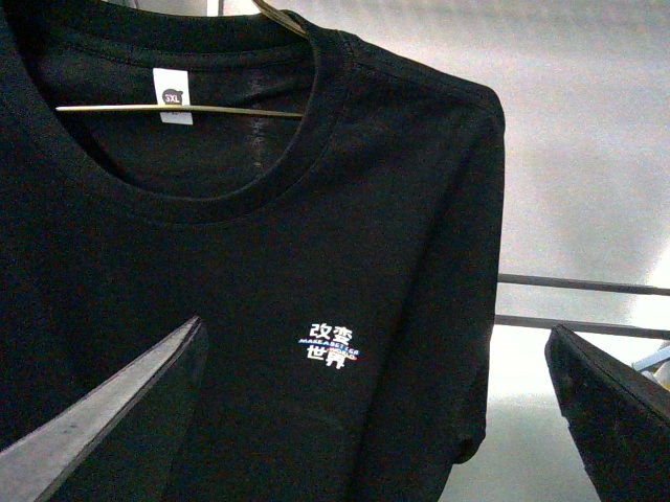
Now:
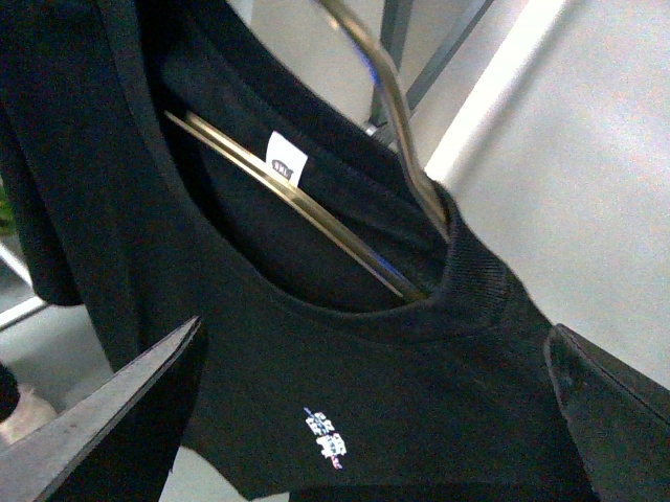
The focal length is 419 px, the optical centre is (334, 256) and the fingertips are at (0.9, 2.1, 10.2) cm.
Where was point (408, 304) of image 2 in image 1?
[303, 115]
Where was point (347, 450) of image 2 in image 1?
[353, 335]
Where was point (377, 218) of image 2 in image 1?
[261, 84]
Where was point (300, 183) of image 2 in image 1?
[191, 99]
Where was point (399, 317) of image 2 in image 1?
[301, 134]
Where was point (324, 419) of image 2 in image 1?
[319, 329]
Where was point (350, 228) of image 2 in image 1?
[244, 107]
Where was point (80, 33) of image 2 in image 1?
out of view
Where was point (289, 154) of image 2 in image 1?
[172, 78]
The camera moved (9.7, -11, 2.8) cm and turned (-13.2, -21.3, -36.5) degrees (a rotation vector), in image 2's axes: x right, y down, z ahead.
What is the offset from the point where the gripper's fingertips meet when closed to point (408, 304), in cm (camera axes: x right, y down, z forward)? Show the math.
In image 1: (303, 115)
Lens distortion: small
Without the rotation = (303, 115) rotated by (13.2, 21.3, 36.5) degrees = (605, 50)
Parallax in y = 50 - 304 = -254 px
Pixels from centre = 50 - 256 = -206 px
Depth = (focal length * move down - pixels from centre * move ahead) / parallax = (419 * (-11) - (-206) * 2.8) / (-254) = (-4609 - (-576.8)) / (-254) = -4032.2 / (-254) = 15.9 cm
Right of the camera = (x - centre x) * depth / focal length = (408 - 334) * 15.9 / 419 = 2.8 cm
Down from the camera = (y - centre y) * depth / focal length = (304 - 256) * 15.9 / 419 = 1.8 cm
Offset = (right, down, depth) - fingertips = (2.8, 1.8, 15.9) - (0.9, 2.1, 10.2) = (1.9, -0.3, 5.7) cm
Between the fingers? no
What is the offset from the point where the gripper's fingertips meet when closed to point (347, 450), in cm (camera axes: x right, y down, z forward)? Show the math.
In image 1: (353, 335)
Lens distortion: small
Without the rotation = (353, 335) rotated by (13.2, 21.3, 36.5) degrees = (482, 291)
Parallax in y = 291 - 450 = -159 px
Pixels from centre = 291 - 256 = 35 px
Depth = (focal length * move down - pixels from centre * move ahead) / parallax = (419 * (-11) - 35 * 2.8) / (-159) = (-4609 - 98) / (-159) = -4707 / (-159) = 29.6 cm
Right of the camera = (x - centre x) * depth / focal length = (347 - 334) * 29.6 / 419 = 0.9 cm
Down from the camera = (y - centre y) * depth / focal length = (450 - 256) * 29.6 / 419 = 13.7 cm
Offset = (right, down, depth) - fingertips = (0.9, 13.7, 29.6) - (0.9, 2.1, 10.2) = (0.0, 11.6, 19.4) cm
Between the fingers? no
